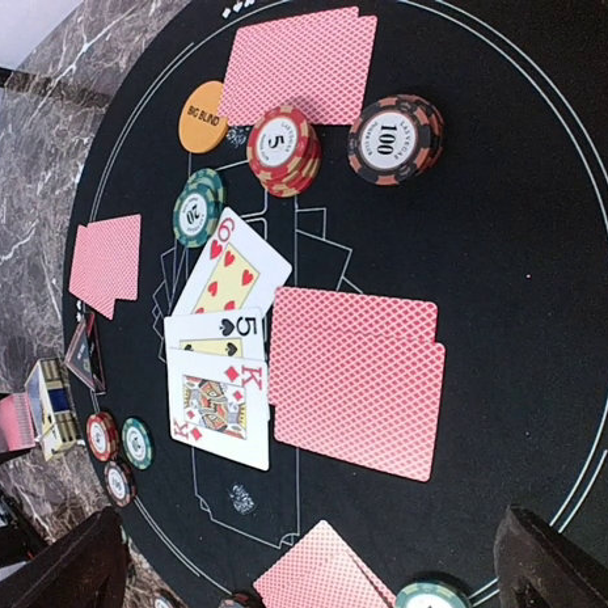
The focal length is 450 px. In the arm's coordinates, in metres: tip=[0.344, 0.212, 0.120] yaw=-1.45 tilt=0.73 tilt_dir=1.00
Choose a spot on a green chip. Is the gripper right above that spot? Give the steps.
Green chip: at (425, 603)
Spot straight below the gripper: (454, 434)
Gap right in the image ≈ -0.005 m
Gap up in the image ≈ -0.087 m
Image right, in the arm's axes = (cos(yaw), sin(yaw)) = (cos(-1.45), sin(-1.45)) = (0.121, -0.993)
Image up, in the arm's axes = (-sin(yaw), cos(yaw)) = (0.993, 0.121)
Move = gap right × image right + gap up × image up = -0.005 × (0.121, -0.993) + (-0.087) × (0.993, 0.121) = (-0.087, -0.006) m
New position = tip + move = (0.344, 0.212) + (-0.087, -0.006) = (0.257, 0.206) m
Length of the move = √((-0.087)² + (-0.006)²) = 0.087 m
Lined up (within 0.02 m)? 0.087 ≥ 0.02, so no
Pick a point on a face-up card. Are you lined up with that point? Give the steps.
Face-up card: at (215, 392)
Spot straight below the gripper: (454, 434)
Gap right in the image ≈ -0.144 m
Gap up in the image ≈ 0.005 m
Image right, in the arm's axes = (cos(yaw), sin(yaw)) = (cos(-1.45), sin(-1.45)) = (0.121, -0.993)
Image up, in the arm's axes = (-sin(yaw), cos(yaw)) = (0.993, 0.121)
Move = gap right × image right + gap up × image up = -0.144 × (0.121, -0.993) + 0.005 × (0.993, 0.121) = (-0.012, 0.144) m
New position = tip + move = (0.344, 0.212) + (-0.012, 0.144) = (0.332, 0.356) m
Length of the move = √((-0.012)² + 0.144²) = 0.144 m
Lined up (within 0.02 m)? 0.144 ≥ 0.02, so no
